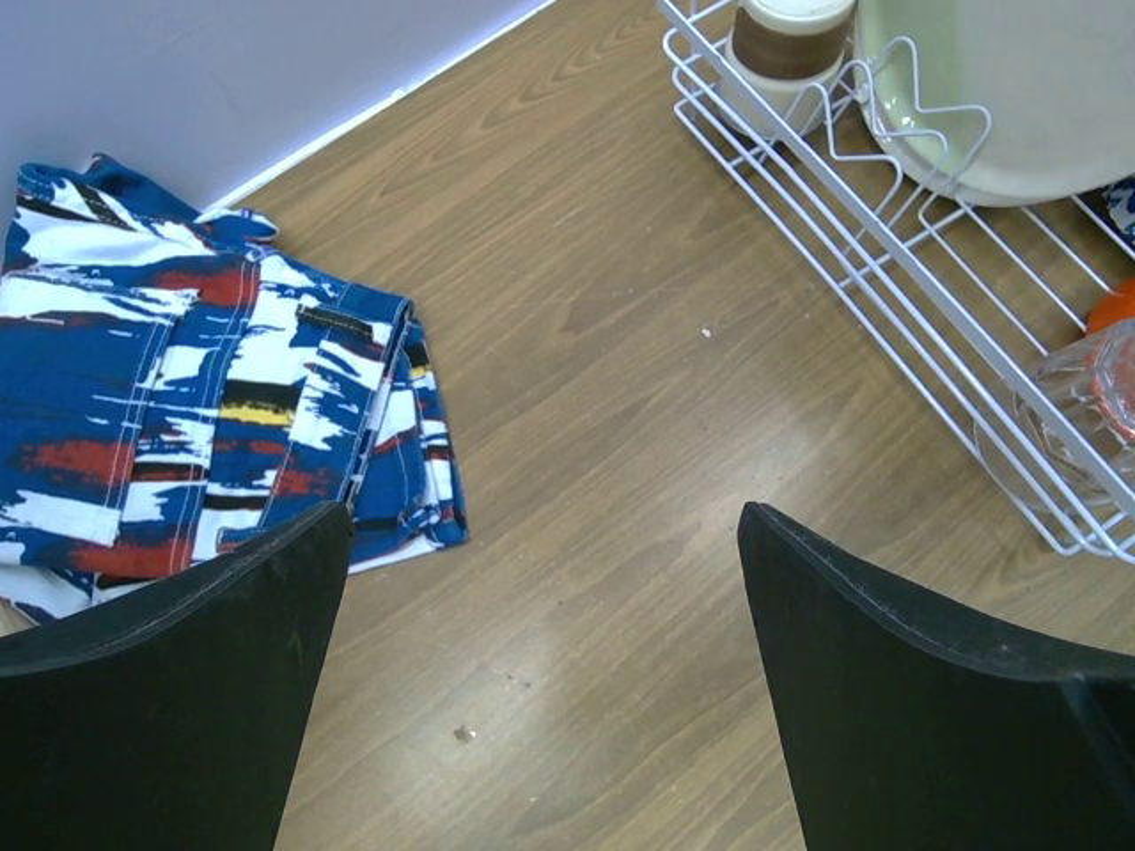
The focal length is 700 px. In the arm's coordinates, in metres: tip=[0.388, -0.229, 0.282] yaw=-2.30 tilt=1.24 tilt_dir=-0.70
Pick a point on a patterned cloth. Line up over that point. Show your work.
Patterned cloth: pixel (203, 385)
Where the gripper would land: (593, 633)
Error right in the picture ~ -0.221 m
Error up in the picture ~ 0.132 m
Picture right, in the arm's axes = (cos(yaw), sin(yaw)) = (cos(-2.30), sin(-2.30)) = (-0.666, -0.746)
Picture up, in the arm's axes = (-sin(yaw), cos(yaw)) = (0.746, -0.666)
Move = error right * picture right + error up * picture up = -0.221 * (-0.666, -0.746) + 0.132 * (0.746, -0.666) = (0.246, 0.077) m
Goal = tip + move = (0.388, -0.229) + (0.246, 0.077) = (0.634, -0.152) m
Length of the move = sqrt(0.246**2 + 0.077**2) = 0.258 m
Lined up already (within 0.02 m)? 0.258 >= 0.02, so no
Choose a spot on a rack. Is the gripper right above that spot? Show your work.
Rack: pixel (954, 270)
Where the gripper would land: (593, 633)
Error right in the picture ~ 0.236 m
Error up in the picture ~ 0.223 m
Picture right, in the arm's axes = (cos(yaw), sin(yaw)) = (cos(-2.30), sin(-2.30)) = (-0.666, -0.746)
Picture up, in the arm's axes = (-sin(yaw), cos(yaw)) = (0.746, -0.666)
Move = error right * picture right + error up * picture up = 0.236 * (-0.666, -0.746) + 0.223 * (0.746, -0.666) = (0.009, -0.325) m
Goal = tip + move = (0.388, -0.229) + (0.009, -0.325) = (0.397, -0.554) m
Length of the move = sqrt(0.009**2 + (-0.325)**2) = 0.325 m
Lined up (within 0.02 m)? 0.325 >= 0.02, so no
